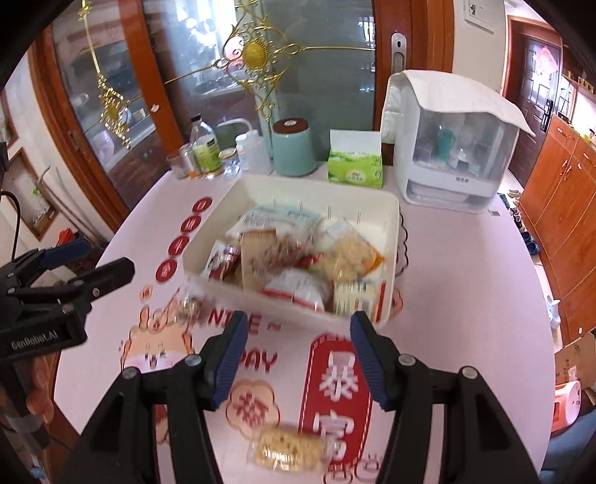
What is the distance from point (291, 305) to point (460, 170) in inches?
16.22

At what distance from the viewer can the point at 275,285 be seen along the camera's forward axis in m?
0.29

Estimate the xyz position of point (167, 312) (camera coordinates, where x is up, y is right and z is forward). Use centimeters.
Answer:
(-10.4, -24.5, 36.4)

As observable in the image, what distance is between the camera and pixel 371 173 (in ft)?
1.55

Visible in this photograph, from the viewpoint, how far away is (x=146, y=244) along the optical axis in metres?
0.48

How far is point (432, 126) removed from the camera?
12.42 inches

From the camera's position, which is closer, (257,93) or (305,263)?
(305,263)

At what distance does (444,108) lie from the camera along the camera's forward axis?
25.4 centimetres

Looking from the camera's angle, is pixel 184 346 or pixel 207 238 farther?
pixel 207 238

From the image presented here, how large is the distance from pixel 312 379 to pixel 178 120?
2.550 ft

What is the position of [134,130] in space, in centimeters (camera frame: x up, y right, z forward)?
(88.4, -115.9, 110.5)

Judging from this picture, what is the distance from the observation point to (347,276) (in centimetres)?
33.9

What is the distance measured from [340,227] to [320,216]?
0.176 feet

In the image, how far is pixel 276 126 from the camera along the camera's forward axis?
1.584 ft

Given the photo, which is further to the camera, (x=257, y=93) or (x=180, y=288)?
(x=257, y=93)

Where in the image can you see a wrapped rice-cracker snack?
(289, 452)

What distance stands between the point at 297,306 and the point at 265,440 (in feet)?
0.60

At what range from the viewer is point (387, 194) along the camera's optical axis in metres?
0.36
